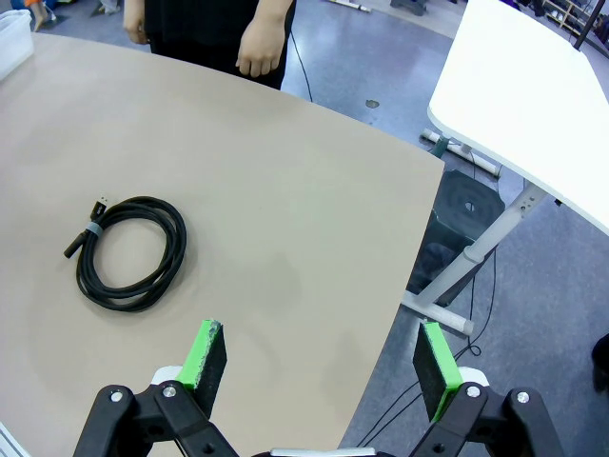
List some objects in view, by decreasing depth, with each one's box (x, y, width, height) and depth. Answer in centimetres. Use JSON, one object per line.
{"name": "dark plastic stool", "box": [406, 170, 99, 136], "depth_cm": 104.8}
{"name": "white table", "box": [403, 0, 206, 334], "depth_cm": 63.8}
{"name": "white table", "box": [0, 35, 443, 422], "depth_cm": 39.4}
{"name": "coiled black cable", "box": [64, 196, 123, 116], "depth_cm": 32.6}

